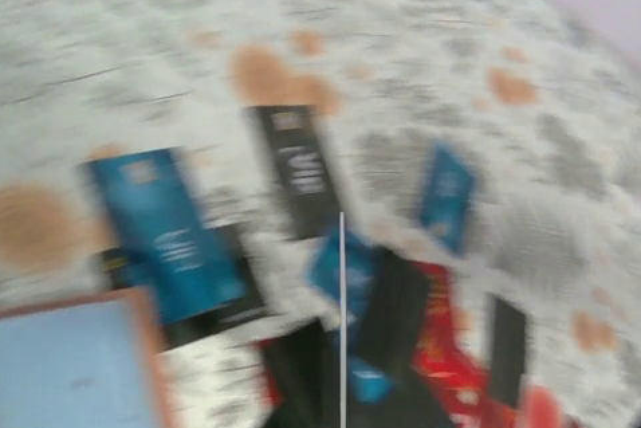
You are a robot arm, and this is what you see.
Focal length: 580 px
Operator: nearer the camera? the black card at column 309, row 196 or the blue VIP card at column 451, row 183
Reply in plain English.
Robot: When the black card at column 309, row 196 and the blue VIP card at column 451, row 183 are compared by distance to the camera, the closer is the black card.
Operator: Let me know the length of the black card at column 309, row 196. Reply in plain English.
Robot: Physically, the black card at column 309, row 196 is about 8.5 cm in length.
Operator: how far is it the black card at column 309, row 196 to the blue VIP card at column 451, row 183
Reply in plain English.
Robot: The black card at column 309, row 196 and the blue VIP card at column 451, row 183 sit about 14.6 cm from each other.
